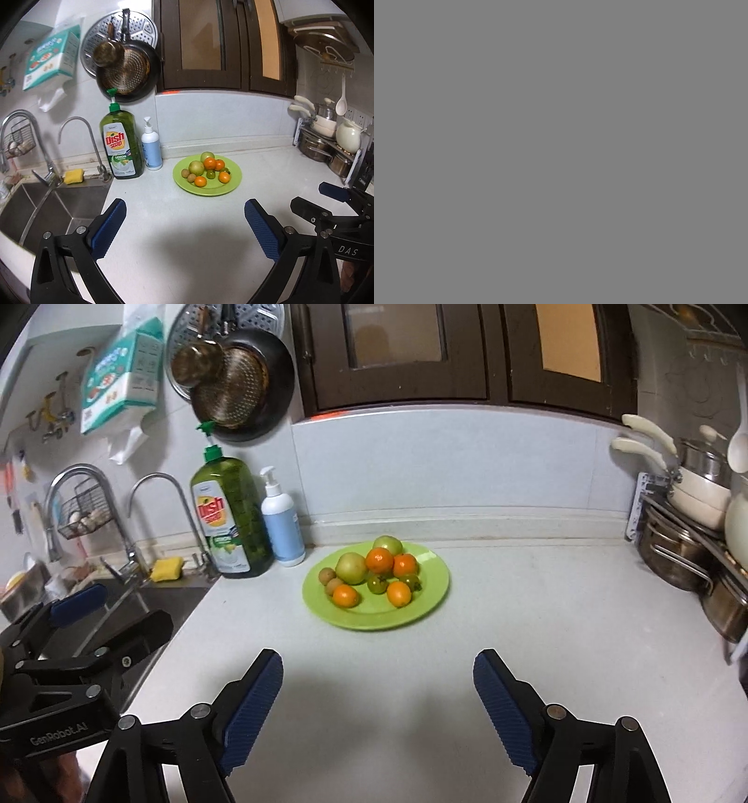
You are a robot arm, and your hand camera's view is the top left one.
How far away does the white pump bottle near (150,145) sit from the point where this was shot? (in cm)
It's roughly 45.1 cm from the lens.
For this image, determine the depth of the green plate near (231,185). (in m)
Looks like 0.395 m.
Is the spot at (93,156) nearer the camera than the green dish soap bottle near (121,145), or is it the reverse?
It looks like the green dish soap bottle near (121,145) is nearer.
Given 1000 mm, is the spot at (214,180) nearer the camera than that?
yes
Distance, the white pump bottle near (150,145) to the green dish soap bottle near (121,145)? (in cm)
Roughly 9.7 cm.
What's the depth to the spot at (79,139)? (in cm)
Approximately 48.1 cm.
